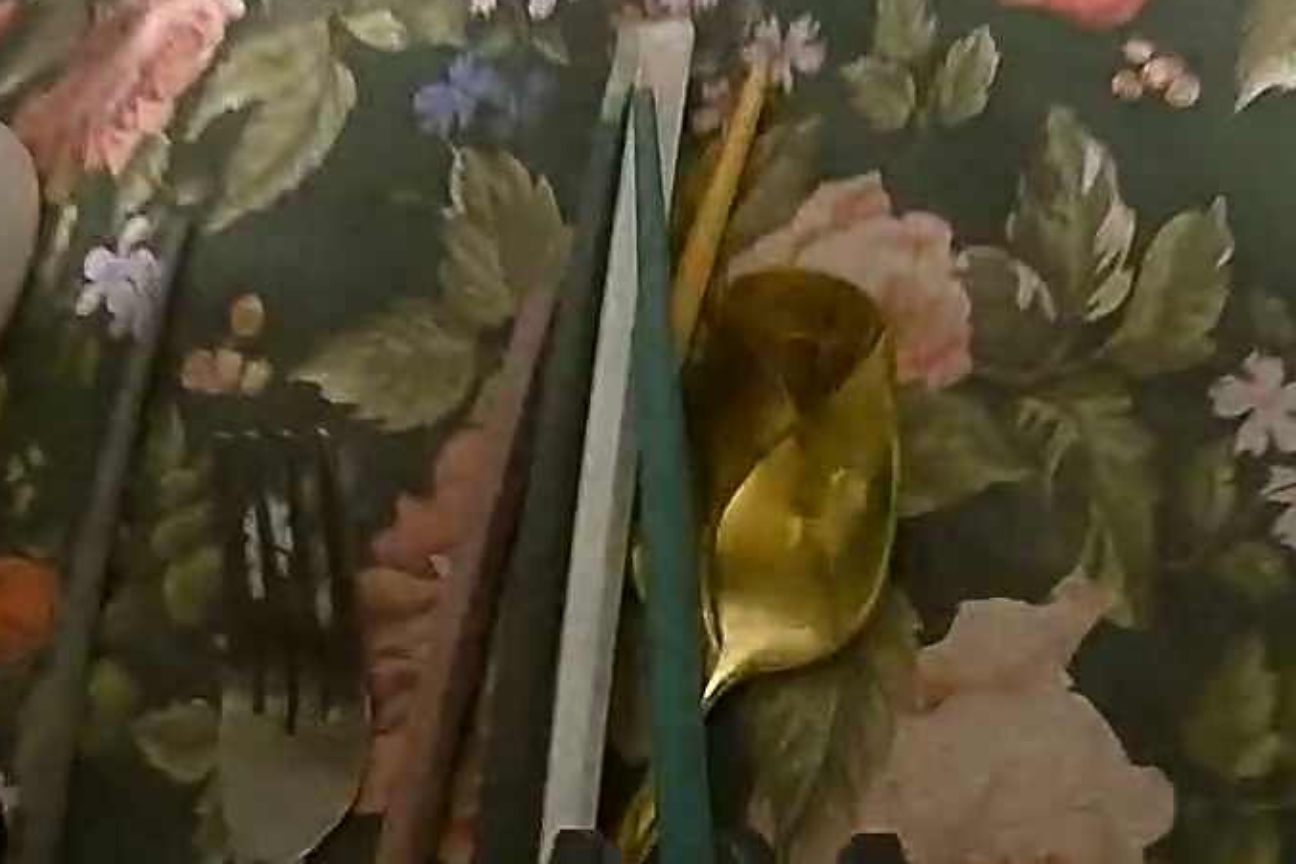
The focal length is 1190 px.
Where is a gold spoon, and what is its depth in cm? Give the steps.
Pixel: (804, 487)
Endpoints: (783, 272), (805, 666)
Apparent span = sqrt((805 - 783)^2 + (666 - 272)^2) = 395 px
True span: about 4.8 cm
Depth = focal length * true span / apparent span = 1190 * 4.8 / 395 = 14.5 cm
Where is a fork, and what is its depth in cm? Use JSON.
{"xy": [286, 659], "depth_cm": 15.9}
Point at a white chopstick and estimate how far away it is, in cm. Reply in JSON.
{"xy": [593, 506], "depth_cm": 14.3}
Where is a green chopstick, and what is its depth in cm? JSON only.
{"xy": [679, 564], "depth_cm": 13.4}
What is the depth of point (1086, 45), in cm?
15.3
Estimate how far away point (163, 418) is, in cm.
17.8
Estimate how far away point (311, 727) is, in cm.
15.5
